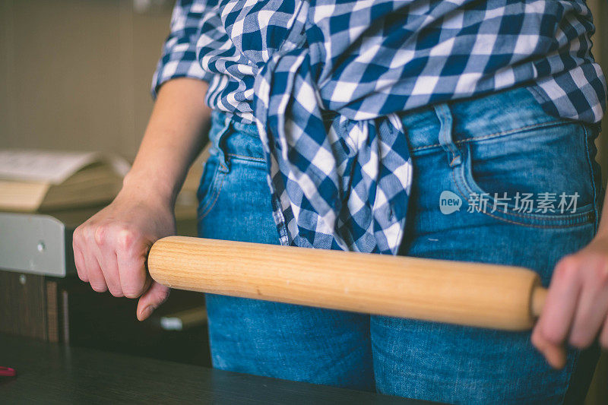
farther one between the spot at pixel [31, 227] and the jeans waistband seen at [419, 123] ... the spot at pixel [31, 227]
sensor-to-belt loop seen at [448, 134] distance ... 68.8 cm
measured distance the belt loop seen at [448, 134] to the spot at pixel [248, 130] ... 18.9 cm
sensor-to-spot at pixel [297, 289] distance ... 62.7 cm
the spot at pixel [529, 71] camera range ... 69.0 cm
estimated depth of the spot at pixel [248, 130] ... 78.0 cm
